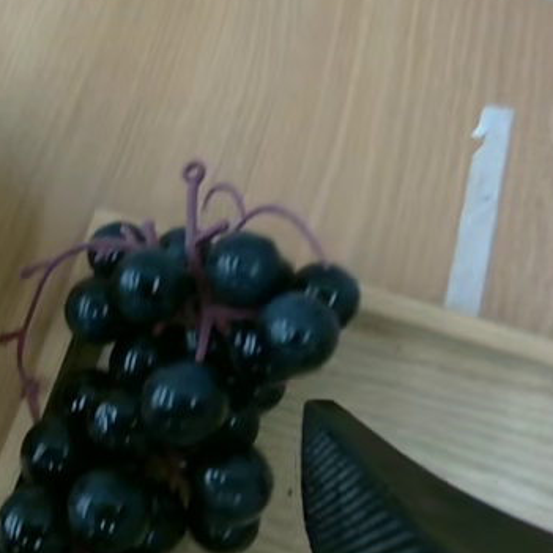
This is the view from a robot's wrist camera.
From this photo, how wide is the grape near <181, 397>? 2.1 cm.
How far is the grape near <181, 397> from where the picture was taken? 14.4 cm.
